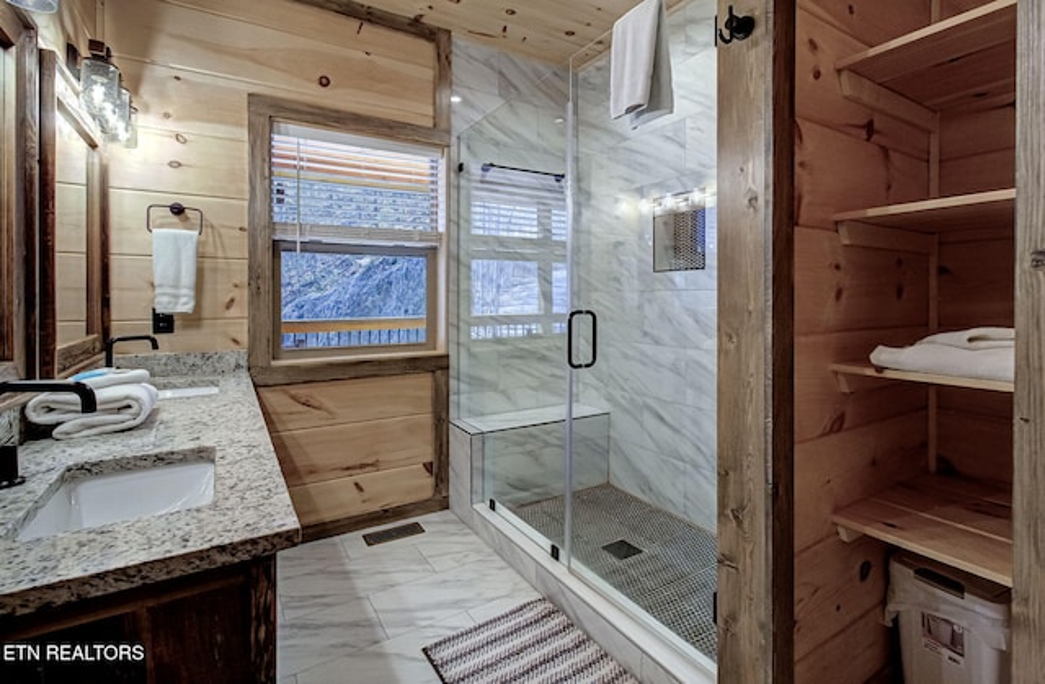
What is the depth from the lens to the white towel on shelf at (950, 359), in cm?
110.5
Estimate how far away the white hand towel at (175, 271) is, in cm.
217.6
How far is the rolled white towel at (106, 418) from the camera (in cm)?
140.5
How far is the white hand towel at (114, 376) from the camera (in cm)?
155.7
